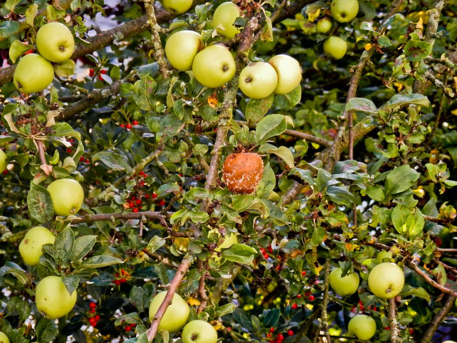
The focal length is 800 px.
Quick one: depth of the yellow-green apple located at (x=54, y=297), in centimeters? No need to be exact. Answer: 133
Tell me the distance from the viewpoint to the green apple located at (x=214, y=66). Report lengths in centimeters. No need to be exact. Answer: 125
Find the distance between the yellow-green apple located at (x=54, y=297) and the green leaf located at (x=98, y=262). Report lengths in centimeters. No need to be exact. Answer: 10
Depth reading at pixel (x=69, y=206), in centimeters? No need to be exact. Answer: 138
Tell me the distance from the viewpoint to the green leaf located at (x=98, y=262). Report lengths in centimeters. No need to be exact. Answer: 131
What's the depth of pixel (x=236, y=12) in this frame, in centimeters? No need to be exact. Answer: 133
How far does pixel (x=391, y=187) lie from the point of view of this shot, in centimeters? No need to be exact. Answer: 144
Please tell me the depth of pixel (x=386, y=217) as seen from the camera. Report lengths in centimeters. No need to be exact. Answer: 144
